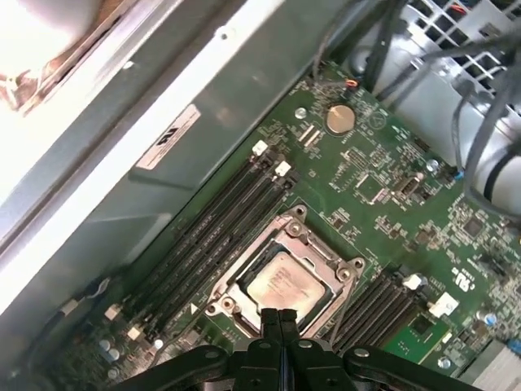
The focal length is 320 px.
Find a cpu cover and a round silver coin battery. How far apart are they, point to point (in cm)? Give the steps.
Cpu cover: pixel (319, 255), depth ≈ 22.2 cm
Round silver coin battery: pixel (339, 120), depth ≈ 22.3 cm
Gap in the image plane ≈ 9.4 cm
Depth gap = 22.3 - 22.2 = 0.1 cm
Distance = √(gap in the image plane² + depth gap²) = √(9.4² + 0.1²) = 9.4 cm
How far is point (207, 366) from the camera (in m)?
0.100
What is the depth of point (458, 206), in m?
0.229
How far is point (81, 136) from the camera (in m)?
0.080
